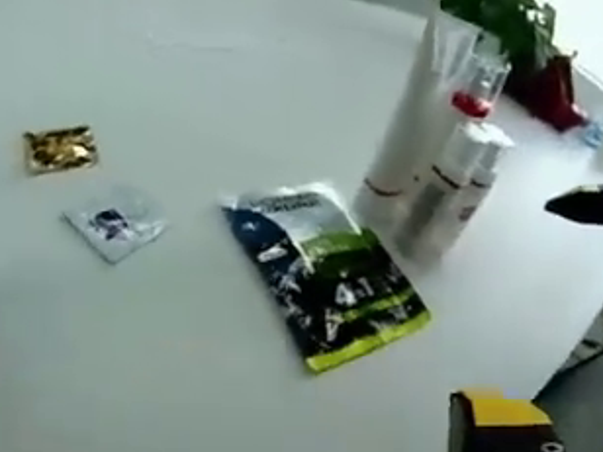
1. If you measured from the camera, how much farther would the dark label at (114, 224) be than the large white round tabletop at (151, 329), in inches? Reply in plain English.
About 2 in.
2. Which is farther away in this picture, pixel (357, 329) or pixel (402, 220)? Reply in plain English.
Pixel (402, 220) is further.
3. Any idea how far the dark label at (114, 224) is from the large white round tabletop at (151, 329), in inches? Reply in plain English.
4 in or so.
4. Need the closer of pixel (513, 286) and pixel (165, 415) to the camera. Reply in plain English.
Pixel (165, 415) is nearer.
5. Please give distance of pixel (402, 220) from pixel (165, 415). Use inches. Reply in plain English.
My estimate is 10 in.
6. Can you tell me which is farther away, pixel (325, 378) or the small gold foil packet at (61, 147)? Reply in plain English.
I'd go with the small gold foil packet at (61, 147).
